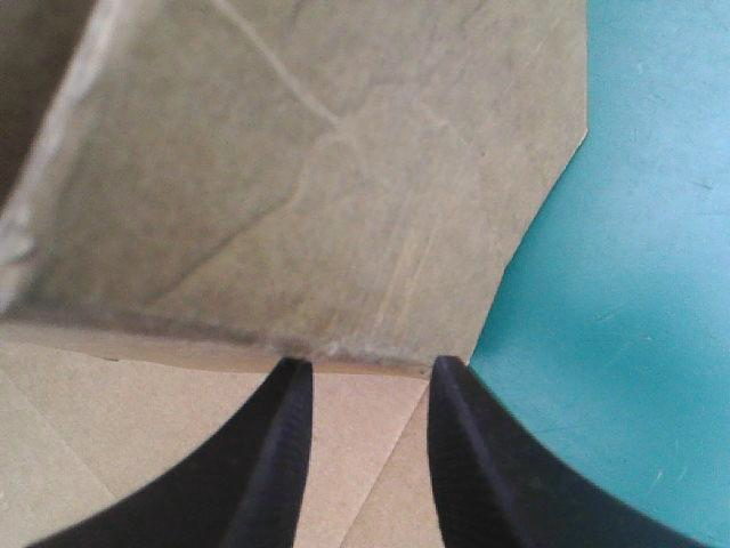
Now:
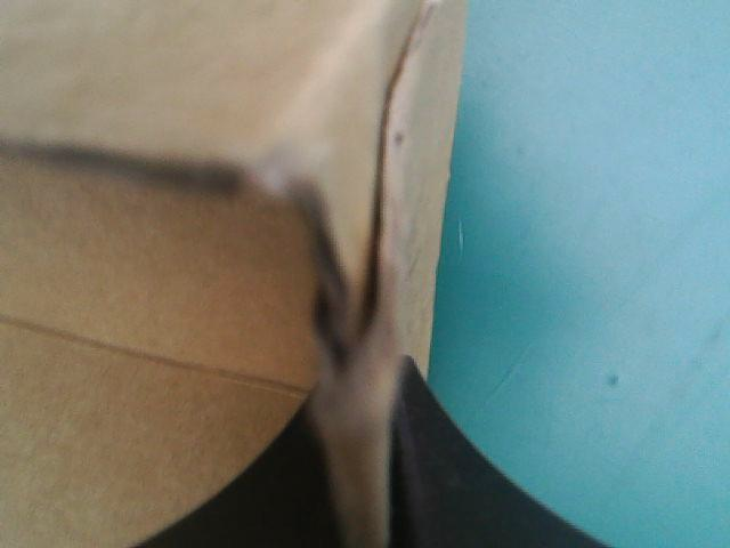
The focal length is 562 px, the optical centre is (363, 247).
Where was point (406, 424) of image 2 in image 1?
on the gripper
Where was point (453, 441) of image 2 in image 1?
on the gripper
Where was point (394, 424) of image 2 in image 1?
on the gripper
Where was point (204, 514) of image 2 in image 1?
on the gripper
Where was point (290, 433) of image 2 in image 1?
on the gripper
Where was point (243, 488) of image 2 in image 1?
on the gripper
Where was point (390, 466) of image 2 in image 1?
on the gripper
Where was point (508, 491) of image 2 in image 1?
on the gripper
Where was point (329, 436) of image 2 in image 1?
on the gripper
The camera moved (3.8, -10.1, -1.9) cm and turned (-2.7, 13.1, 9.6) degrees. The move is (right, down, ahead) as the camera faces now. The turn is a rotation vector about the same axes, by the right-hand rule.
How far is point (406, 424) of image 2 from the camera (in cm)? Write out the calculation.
In image 1: it moves with the camera, so can't triangulate
Depth ≈ 8.9 cm
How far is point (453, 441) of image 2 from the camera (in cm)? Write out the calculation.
In image 1: it moves with the camera, so can't triangulate
Depth ≈ 8.5 cm
